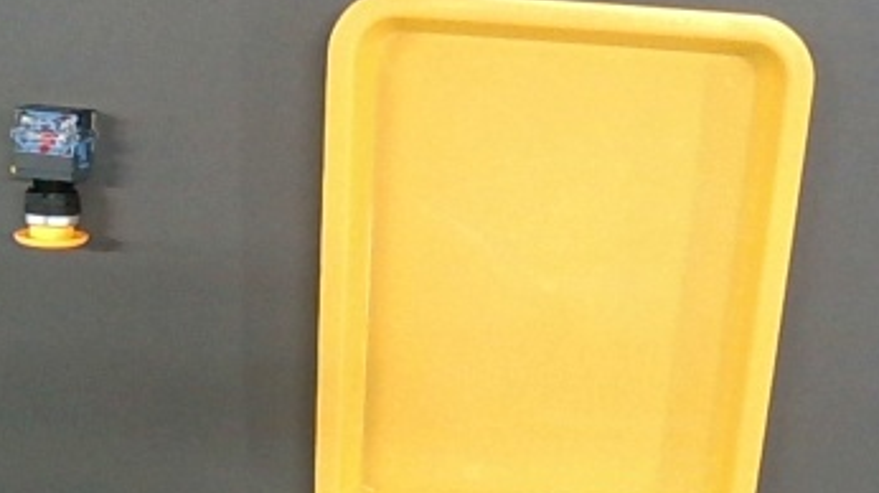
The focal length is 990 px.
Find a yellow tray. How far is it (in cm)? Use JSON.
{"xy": [565, 179], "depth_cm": 57.1}
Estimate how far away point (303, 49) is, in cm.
55.5
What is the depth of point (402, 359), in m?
0.595
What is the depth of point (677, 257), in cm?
58.4
